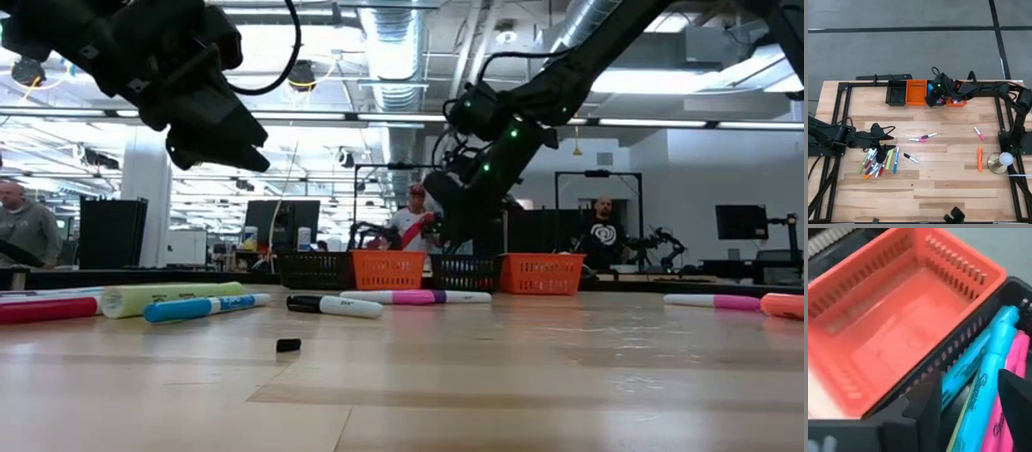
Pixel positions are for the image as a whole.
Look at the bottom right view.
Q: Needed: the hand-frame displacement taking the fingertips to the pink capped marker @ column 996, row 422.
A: 0.021 meters to the right / 0.046 meters down / 0.015 meters forward
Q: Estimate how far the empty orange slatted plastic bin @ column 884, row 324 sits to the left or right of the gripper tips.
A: 0.078 meters to the left
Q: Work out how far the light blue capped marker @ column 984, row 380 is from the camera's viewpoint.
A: approx. 0.140 meters
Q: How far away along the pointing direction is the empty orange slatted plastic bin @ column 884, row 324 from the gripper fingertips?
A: approx. 0.104 meters
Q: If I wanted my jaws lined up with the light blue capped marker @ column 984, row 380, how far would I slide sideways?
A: 0.013 meters to the right
